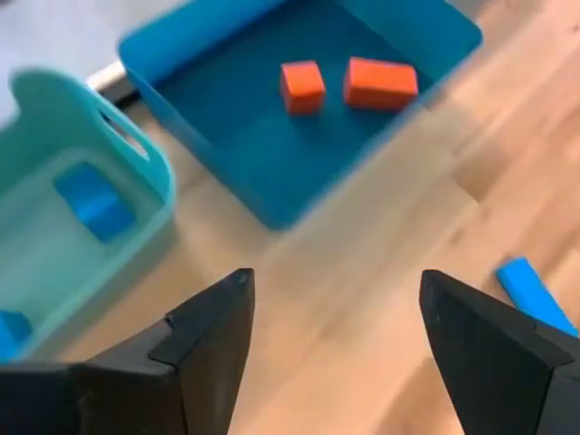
Operator: Looking down the gripper's axis, how far ahead of the tips is the teal bin located at x=15, y=259? Answer in a sentence.
Robot: Measured along the approach axis, the fingertips are short of the teal bin located at x=15, y=259 by 15.4 cm.
Operator: Looking down the gripper's axis, how far ahead of the tips is the small blue cube block located at x=102, y=210? Answer in a sentence.
Robot: For the fingertips to be even with the small blue cube block located at x=102, y=210, the arm must advance 16.7 cm.
